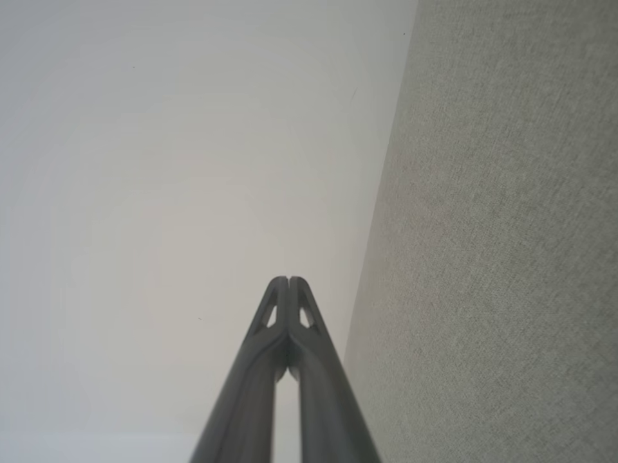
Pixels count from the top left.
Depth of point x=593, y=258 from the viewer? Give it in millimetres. 133 mm
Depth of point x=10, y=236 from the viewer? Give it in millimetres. 492 mm
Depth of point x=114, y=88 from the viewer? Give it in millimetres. 439 mm
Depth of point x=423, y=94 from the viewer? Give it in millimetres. 282 mm
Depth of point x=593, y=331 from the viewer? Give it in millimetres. 133 mm
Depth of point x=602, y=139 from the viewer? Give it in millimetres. 128 mm
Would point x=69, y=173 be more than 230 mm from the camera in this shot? Yes
